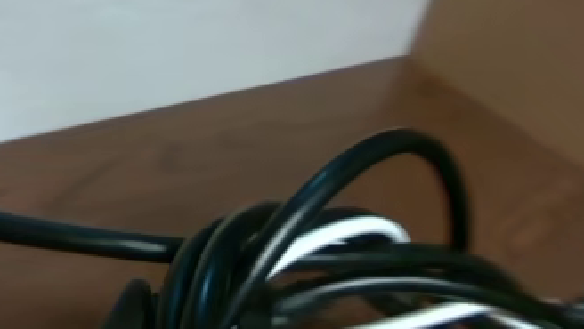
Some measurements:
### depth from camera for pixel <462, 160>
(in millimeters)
~789 mm

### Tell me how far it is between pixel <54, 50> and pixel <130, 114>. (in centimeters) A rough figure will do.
~14 cm

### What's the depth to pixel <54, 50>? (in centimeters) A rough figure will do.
~51 cm

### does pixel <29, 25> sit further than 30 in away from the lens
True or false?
False

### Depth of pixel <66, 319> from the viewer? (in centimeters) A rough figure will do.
~41 cm

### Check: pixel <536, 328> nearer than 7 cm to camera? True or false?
False

